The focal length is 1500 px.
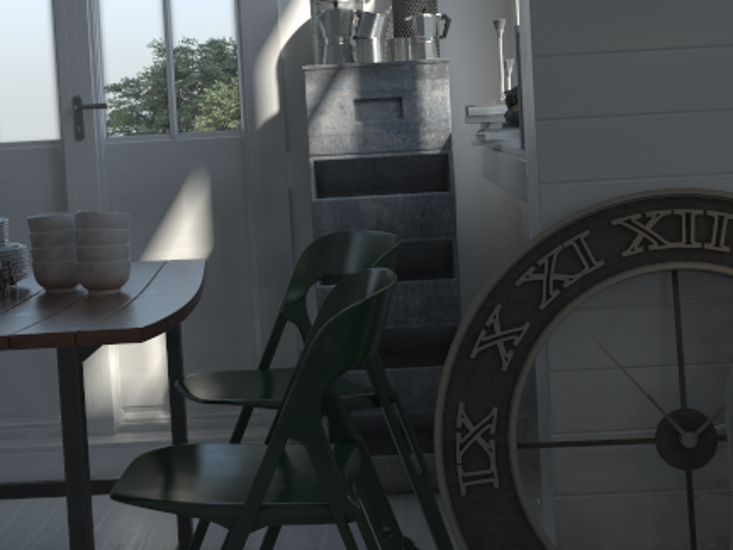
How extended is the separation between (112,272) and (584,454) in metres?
1.27

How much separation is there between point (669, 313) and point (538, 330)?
330 mm

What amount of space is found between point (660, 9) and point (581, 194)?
0.47 metres

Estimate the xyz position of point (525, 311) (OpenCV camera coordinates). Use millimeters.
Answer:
(364, 83, 3466)

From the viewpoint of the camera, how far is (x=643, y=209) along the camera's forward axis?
347 cm

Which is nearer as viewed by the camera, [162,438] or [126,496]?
[126,496]

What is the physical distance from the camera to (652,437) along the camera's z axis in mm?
3579

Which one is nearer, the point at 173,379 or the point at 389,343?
the point at 173,379

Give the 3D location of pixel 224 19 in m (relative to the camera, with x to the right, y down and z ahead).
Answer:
(-0.56, -1.00, 5.87)

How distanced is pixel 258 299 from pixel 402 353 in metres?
0.70

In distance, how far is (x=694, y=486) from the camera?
11.8ft

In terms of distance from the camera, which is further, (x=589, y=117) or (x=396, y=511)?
(x=396, y=511)

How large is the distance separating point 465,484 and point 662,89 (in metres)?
1.02

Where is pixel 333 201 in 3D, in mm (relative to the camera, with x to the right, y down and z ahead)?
(-114, -254, 5152)

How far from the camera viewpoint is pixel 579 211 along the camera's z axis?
11.3ft

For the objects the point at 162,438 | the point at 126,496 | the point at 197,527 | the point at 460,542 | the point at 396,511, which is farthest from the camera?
the point at 162,438

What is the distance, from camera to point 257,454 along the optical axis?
3527mm

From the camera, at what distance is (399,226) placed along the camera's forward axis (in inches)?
205

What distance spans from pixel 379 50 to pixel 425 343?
1.07m

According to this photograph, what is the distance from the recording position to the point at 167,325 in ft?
11.0

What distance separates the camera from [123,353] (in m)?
5.99

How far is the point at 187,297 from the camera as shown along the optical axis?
12.2 ft

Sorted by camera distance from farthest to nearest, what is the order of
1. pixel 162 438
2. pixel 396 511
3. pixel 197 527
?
pixel 162 438, pixel 396 511, pixel 197 527
